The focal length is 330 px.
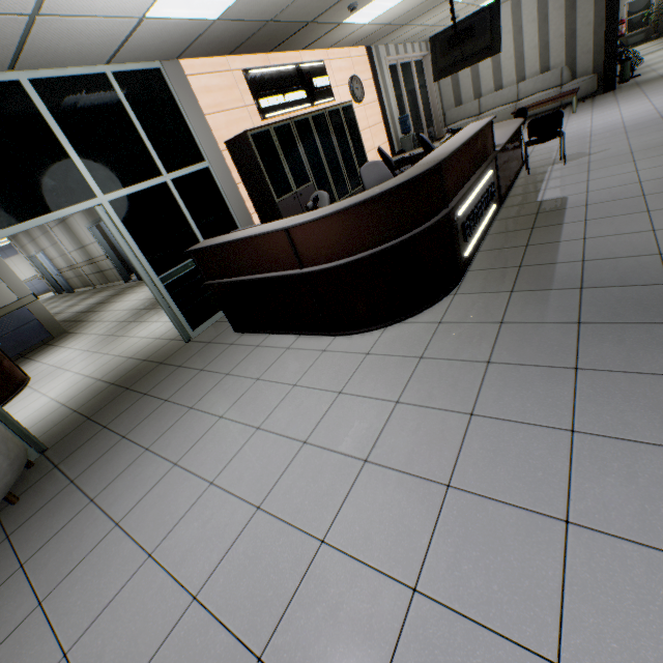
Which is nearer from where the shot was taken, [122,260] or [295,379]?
[295,379]

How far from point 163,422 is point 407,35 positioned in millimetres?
11249

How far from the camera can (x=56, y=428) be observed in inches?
155

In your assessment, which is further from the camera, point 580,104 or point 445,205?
point 580,104

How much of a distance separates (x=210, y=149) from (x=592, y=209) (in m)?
5.11

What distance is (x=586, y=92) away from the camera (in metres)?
9.95

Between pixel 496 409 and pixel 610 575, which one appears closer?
pixel 610 575

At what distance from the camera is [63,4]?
2.66 meters

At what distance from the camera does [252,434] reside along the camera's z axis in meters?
2.59

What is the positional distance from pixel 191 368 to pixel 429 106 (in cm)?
1291

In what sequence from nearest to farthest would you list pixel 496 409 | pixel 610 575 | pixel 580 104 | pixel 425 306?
pixel 610 575, pixel 496 409, pixel 425 306, pixel 580 104

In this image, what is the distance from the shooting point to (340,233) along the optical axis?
2795 millimetres

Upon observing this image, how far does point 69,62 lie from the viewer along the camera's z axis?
139 inches

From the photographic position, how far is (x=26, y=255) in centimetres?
1633

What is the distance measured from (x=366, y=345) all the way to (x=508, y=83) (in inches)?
510

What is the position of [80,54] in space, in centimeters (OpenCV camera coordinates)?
(-261, -288, 345)

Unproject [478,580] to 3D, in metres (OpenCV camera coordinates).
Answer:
(0.60, 1.01, 1.35)

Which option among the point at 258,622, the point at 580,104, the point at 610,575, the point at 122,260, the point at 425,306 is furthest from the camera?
the point at 122,260

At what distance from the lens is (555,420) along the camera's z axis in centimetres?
181

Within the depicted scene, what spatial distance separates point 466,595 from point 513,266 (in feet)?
9.67

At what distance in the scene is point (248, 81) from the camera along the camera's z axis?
5.46 meters

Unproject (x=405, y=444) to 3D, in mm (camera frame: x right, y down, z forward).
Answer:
(450, 690, 2016)

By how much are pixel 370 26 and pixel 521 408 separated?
8.19 m
